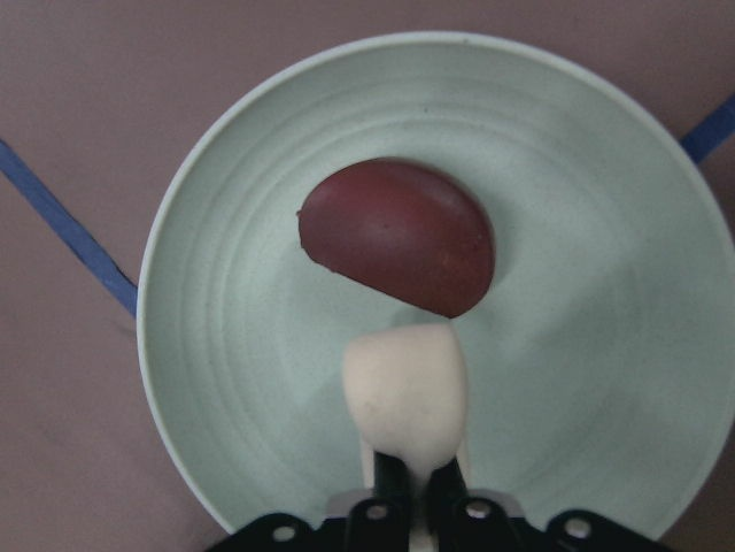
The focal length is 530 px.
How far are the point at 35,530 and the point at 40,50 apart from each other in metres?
0.21

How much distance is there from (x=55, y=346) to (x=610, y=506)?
226mm

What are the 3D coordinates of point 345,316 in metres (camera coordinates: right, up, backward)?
(-0.010, -0.016, -0.200)

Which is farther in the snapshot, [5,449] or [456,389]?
[5,449]

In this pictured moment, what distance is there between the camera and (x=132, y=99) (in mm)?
205

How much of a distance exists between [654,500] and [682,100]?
5.24 inches

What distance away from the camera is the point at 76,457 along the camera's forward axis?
23.0 cm

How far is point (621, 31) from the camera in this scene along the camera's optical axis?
0.18 m

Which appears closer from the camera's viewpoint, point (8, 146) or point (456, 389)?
point (456, 389)

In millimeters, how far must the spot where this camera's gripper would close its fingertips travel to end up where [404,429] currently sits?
13

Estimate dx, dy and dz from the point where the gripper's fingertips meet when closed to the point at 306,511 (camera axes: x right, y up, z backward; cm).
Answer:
(-3.8, -3.3, -4.5)

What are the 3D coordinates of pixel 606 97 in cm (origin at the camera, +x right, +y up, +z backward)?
(6.9, 5.2, -15.6)

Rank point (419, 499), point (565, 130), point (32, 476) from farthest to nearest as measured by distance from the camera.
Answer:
point (32, 476) → point (565, 130) → point (419, 499)

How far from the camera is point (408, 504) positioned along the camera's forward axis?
0.403 ft

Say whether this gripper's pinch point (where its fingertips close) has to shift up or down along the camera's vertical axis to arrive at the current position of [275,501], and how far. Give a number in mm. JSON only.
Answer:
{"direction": "down", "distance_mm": 29}

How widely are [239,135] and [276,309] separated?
6.6 cm

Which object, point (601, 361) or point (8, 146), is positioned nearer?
point (601, 361)

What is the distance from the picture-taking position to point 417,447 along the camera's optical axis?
0.16m

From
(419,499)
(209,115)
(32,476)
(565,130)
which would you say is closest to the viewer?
(419,499)

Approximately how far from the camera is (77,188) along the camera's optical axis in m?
0.21

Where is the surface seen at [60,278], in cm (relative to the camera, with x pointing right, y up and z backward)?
(-12.9, -0.2, -22.0)

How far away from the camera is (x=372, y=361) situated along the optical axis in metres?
0.17

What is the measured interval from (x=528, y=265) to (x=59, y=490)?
22.2 cm

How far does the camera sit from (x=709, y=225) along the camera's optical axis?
0.16 meters

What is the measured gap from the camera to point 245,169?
0.19 meters

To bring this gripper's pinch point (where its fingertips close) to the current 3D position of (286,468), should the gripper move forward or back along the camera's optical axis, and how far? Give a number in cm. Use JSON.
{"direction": "forward", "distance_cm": 4.7}

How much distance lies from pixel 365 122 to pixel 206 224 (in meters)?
0.07
